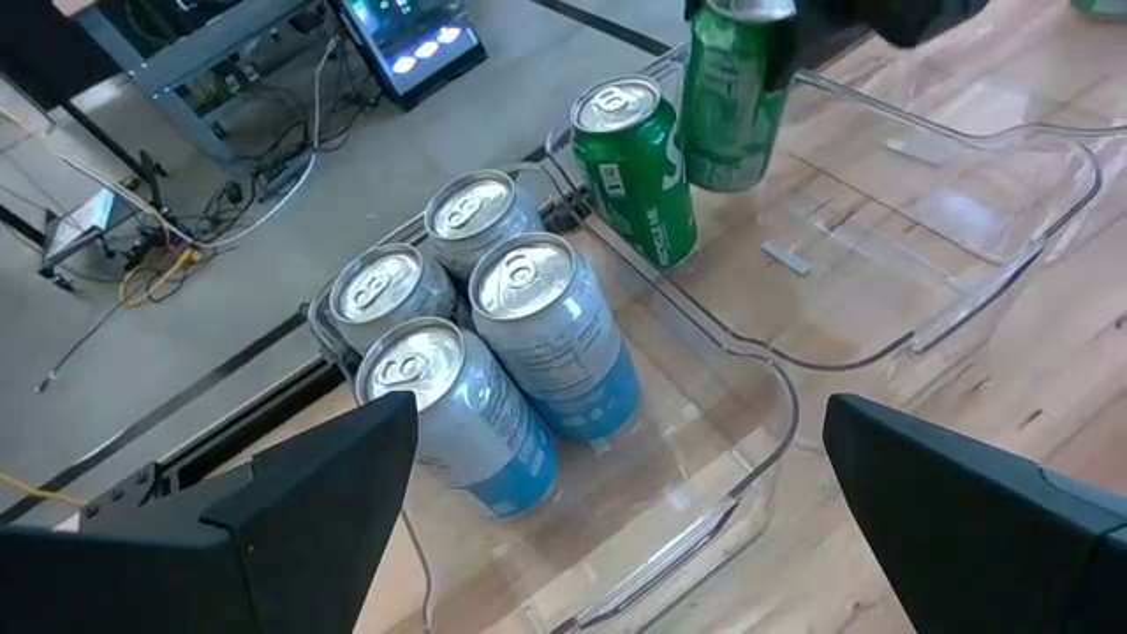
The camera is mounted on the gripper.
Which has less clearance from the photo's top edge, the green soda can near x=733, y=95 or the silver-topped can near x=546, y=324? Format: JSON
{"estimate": "the green soda can"}
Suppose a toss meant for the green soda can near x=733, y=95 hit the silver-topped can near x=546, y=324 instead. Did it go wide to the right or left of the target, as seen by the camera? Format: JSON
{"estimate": "left"}
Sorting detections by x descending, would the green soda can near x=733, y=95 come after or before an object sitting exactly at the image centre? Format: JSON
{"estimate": "before"}
